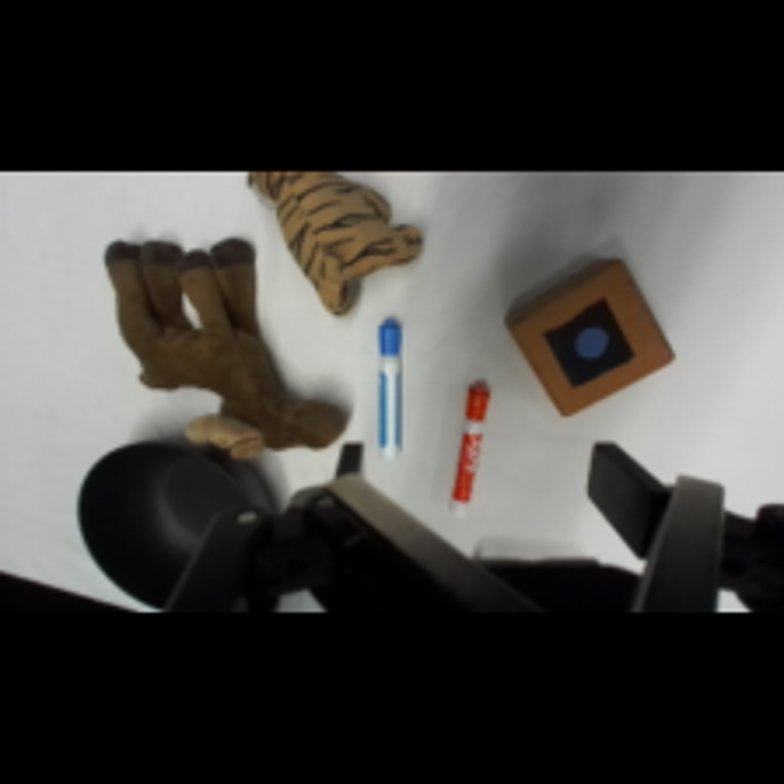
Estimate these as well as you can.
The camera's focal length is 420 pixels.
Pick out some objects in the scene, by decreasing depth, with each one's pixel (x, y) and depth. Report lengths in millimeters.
1. black bowl: [145, 509]; 426 mm
2. blue marker: [390, 397]; 363 mm
3. red marker: [477, 397]; 354 mm
4. brown plush animal: [229, 358]; 334 mm
5. orange wooden block: [589, 337]; 307 mm
6. brown plush animal: [337, 232]; 277 mm

